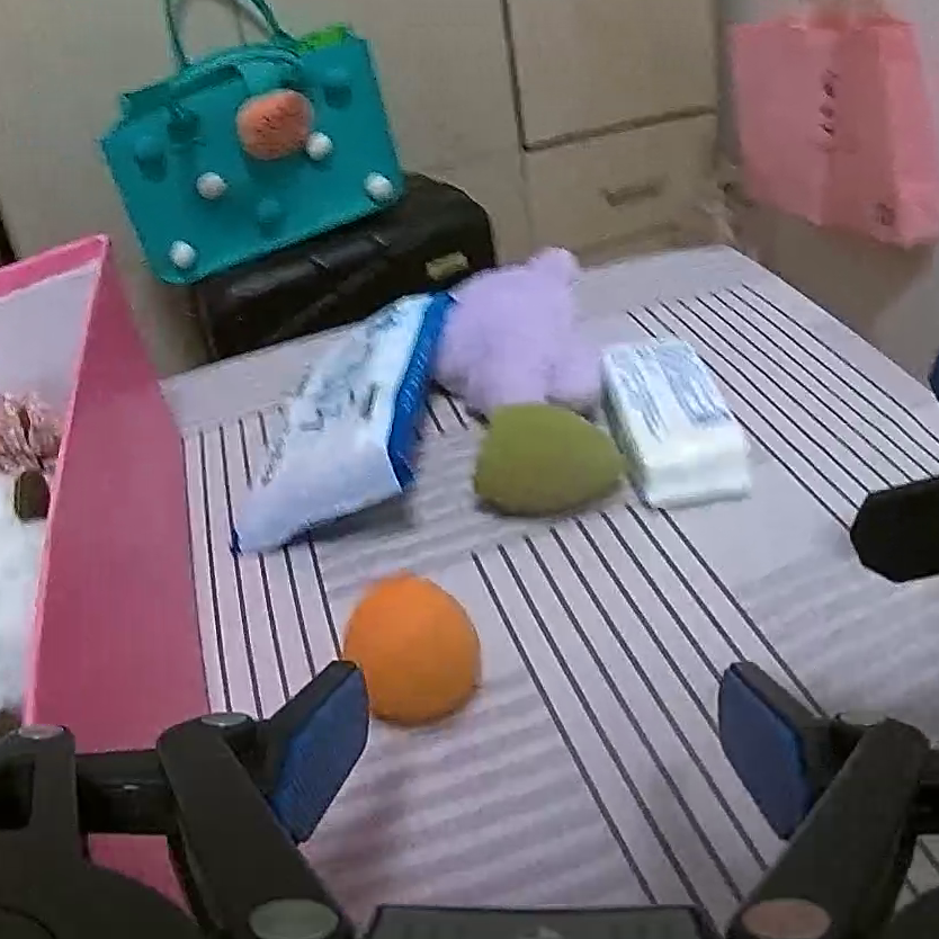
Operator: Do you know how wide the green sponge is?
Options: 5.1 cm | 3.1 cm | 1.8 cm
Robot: 5.1 cm
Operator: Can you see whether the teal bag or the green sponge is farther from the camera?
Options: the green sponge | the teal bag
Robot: the teal bag
